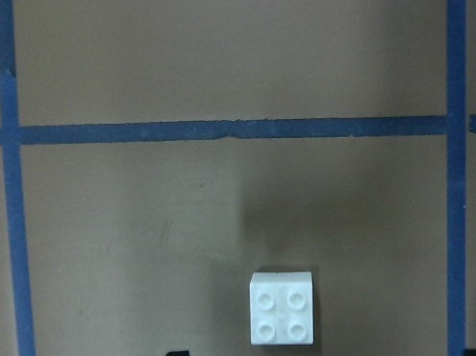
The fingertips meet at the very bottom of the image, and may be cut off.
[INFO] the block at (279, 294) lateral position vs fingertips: 2 centimeters to the left
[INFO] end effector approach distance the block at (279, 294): 6 centimeters
